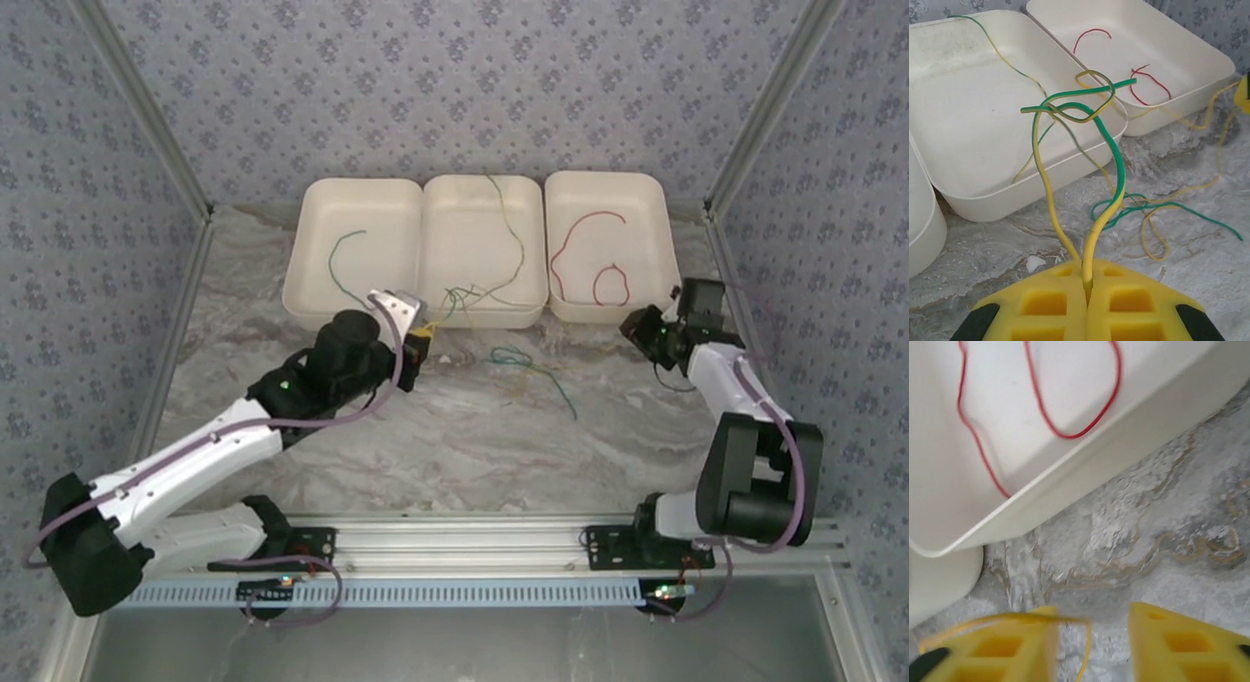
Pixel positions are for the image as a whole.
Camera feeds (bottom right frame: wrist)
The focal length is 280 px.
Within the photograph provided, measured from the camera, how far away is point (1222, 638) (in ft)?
0.213

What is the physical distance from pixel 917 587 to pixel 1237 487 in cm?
22.2

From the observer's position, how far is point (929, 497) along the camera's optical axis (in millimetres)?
219

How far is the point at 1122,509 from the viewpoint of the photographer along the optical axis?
0.607ft

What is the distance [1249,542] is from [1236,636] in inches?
3.67

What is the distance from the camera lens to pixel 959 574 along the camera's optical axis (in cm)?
23.7

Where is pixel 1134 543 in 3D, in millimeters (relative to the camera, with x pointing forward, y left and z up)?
(180, -36, -21)

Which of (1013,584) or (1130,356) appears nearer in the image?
(1130,356)

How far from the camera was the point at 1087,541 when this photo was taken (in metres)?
0.201

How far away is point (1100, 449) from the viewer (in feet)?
0.396

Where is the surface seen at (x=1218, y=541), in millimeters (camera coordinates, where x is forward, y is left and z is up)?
(151, -77, -16)

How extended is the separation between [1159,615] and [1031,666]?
0.040 m

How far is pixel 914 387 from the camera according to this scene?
25.7cm

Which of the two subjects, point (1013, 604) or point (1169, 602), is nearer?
point (1169, 602)

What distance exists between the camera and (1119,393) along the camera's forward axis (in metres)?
0.181

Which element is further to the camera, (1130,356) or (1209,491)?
(1130,356)

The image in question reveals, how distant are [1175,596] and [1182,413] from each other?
0.105 metres

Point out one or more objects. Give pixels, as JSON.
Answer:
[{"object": "red cable", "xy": [1068, 436]}, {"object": "yellow strand", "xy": [1008, 616]}]
